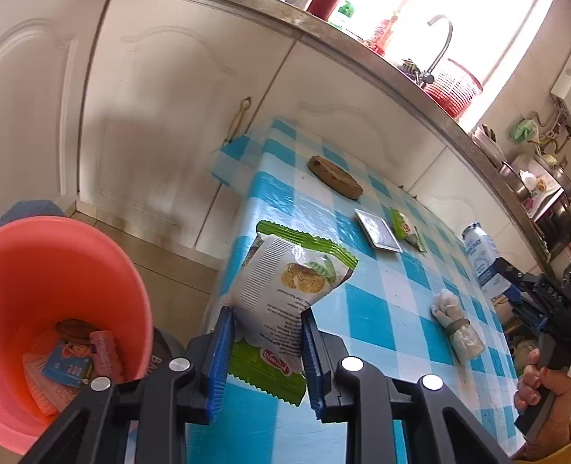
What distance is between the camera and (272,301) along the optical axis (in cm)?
11.0

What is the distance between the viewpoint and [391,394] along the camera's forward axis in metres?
0.065

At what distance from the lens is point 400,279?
0.966ft

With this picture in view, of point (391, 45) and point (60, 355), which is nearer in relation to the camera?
point (60, 355)

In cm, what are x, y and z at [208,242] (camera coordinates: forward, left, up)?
(76.1, 22.5, -2.8)

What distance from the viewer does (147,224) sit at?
0.725 m

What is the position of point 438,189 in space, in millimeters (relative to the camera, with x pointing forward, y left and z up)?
(603, -392, 113)

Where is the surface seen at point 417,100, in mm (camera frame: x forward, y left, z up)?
(450, -272, 268)

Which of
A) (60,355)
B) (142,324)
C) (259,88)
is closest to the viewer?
(142,324)

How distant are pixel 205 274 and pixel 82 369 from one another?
0.597 metres

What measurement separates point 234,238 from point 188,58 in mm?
441

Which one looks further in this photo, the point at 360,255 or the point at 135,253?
the point at 135,253

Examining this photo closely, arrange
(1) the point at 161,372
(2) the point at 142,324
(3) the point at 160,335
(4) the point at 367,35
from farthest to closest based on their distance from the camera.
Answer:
(4) the point at 367,35
(3) the point at 160,335
(2) the point at 142,324
(1) the point at 161,372

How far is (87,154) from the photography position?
0.561m

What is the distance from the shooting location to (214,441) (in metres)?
0.095

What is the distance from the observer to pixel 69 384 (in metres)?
0.223

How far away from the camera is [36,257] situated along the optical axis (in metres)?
0.195

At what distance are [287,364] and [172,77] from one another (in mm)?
565

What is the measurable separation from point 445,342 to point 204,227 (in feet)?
2.099

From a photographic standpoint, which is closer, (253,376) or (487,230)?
(253,376)

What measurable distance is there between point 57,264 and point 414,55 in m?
1.210

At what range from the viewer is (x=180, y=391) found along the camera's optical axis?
0.211 ft

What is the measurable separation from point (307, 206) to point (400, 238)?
17.7cm
